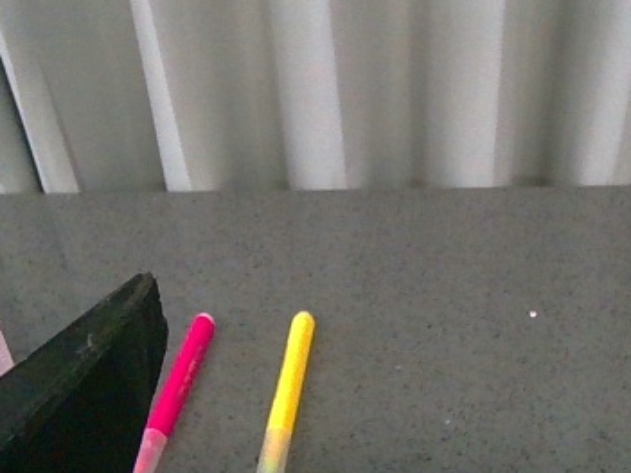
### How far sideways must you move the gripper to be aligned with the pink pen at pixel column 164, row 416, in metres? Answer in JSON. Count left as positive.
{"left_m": 0.143}

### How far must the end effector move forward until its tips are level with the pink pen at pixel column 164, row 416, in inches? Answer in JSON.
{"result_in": 8.3}

